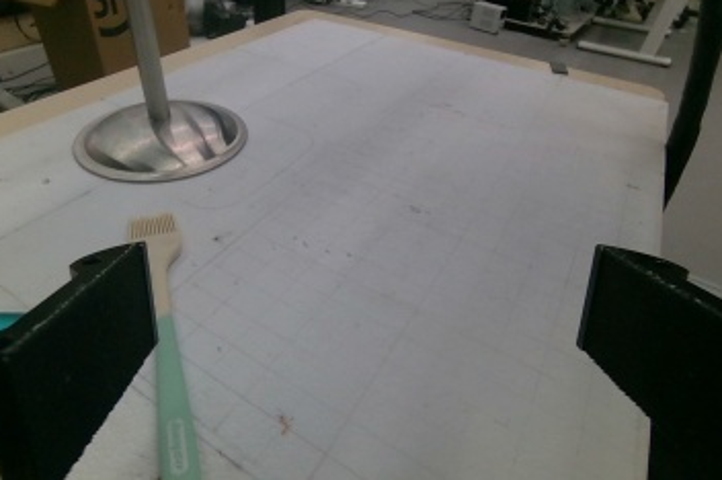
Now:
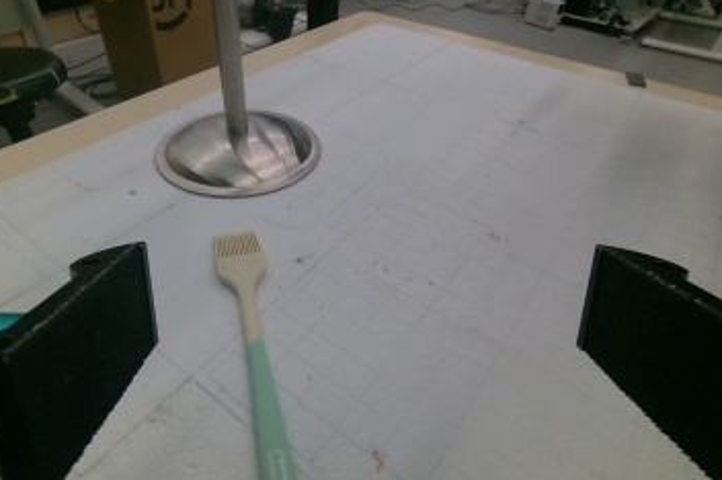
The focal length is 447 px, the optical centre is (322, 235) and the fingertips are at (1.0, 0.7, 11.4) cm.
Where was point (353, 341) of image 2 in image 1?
[267, 312]
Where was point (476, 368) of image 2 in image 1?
[389, 330]
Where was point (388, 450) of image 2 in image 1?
[295, 413]
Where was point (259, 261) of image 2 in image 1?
[174, 241]
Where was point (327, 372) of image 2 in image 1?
[237, 342]
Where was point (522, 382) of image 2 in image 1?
[433, 341]
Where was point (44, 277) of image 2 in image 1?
out of view
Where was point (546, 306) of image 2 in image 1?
[461, 270]
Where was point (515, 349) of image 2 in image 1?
[429, 311]
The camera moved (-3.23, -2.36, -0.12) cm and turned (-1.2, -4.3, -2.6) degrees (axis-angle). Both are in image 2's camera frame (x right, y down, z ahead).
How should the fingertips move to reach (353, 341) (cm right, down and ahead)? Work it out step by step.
Same point in image 1: (267, 312)
Lens distortion: small
Without the rotation = (267, 312) rotated by (1.2, 4.3, 2.6) degrees = (298, 300)
Shift in x = 298 − 353 = -55 px
Pixels from centre = 298 − 322 = -24 px
Depth = (focal length × move right − pixels from centre × move ahead) / shift = (447 × (-3.23) − (-24) × (-0.12)) / (-55) = (-1443.81 − 2.88) / (-55) = -1446.69 / (-55) = 26.3 cm
Right of the camera = (x − centre x) × depth / focal length = (353 − 322) × 26.3 / 447 = 1.8 cm
Down from the camera = (y − centre y) × depth / focal length = (341 − 235) × 26.3 / 447 = 6.2 cm
Offset = (right, down, depth) − fingertips = (1.8, 6.2, 26.3) − (1.0, 0.7, 11.4) = (0.8, 5.5, 14.9) cm
Is that point where the fingertips would close? no
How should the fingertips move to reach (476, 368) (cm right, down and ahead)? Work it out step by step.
Same point in image 1: (389, 330)
Lens distortion: small
Without the rotation = (389, 330) rotated by (1.2, 4.3, 2.6) degrees = (419, 325)
Shift in x = 419 − 476 = -57 px
Pixels from centre = 419 − 322 = 97 px
Depth = (focal length × move right − pixels from centre × move ahead) / shift = (447 × (-3.23) − 97 × (-0.12)) / (-57) = (-1443.81 − (-11.64)) / (-57) = -1432.17 / (-57) = 25.1 cm
Right of the camera = (x − centre x) × depth / focal length = (476 − 322) × 25.1 / 447 = 8.6 cm
Down from the camera = (y − centre y) × depth / focal length = (368 − 235) × 25.1 / 447 = 7.5 cm
Offset = (right, down, depth) − fingertips = (8.6, 7.5, 25.1) − (1.0, 0.7, 11.4) = (7.6, 6.8, 13.7) cm
Is that point where the fingertips would close? no
